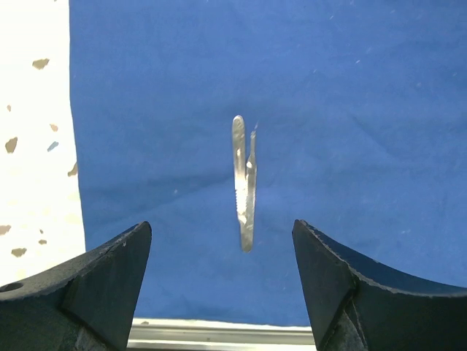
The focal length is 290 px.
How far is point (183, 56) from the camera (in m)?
0.28
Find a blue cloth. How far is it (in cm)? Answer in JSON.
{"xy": [351, 87], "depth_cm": 26.9}
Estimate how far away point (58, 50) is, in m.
0.29
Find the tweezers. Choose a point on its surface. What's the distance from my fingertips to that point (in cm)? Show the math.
Where the fingertips would meet: at (222, 225), depth ≈ 14.8 cm
Tweezers: at (244, 171), depth ≈ 28.8 cm
Ahead = object depth - fingertip depth = 28.8 - 14.8 = 14.0 cm
Right of the fingertips ≈ 1.4 cm
Down from the fingertips ≈ -3.1 cm
Total distance = √(ahead² + right² + down²) = √(14.0² + 1.4² + (-3.1)²) = 14.4 cm
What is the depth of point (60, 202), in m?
0.31
